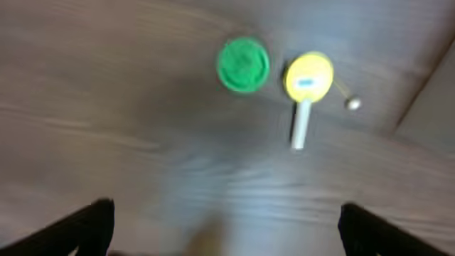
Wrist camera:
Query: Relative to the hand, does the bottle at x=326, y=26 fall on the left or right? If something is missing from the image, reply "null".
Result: null
Query: Operator question: is the green disc at x=242, y=64 to the gripper's left in this view? If something is missing from the image, reply "null".
Result: Nope
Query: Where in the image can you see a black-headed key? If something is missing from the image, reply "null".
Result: null
Query: Find the yellow disc. Give the pixel, then the depth in cm. If something is missing from the image, reply "null".
Result: x=308, y=77, 24 cm
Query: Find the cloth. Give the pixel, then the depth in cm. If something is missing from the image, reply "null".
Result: null
